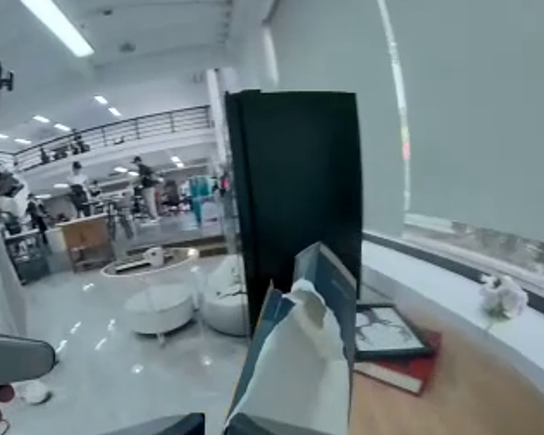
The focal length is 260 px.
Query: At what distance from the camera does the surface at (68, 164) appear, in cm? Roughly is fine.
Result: 421
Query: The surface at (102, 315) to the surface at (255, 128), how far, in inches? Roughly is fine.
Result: 72
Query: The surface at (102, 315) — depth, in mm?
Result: 1645
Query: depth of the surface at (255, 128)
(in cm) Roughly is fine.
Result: 75
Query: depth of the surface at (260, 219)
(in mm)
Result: 774
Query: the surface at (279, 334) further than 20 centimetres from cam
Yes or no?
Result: No
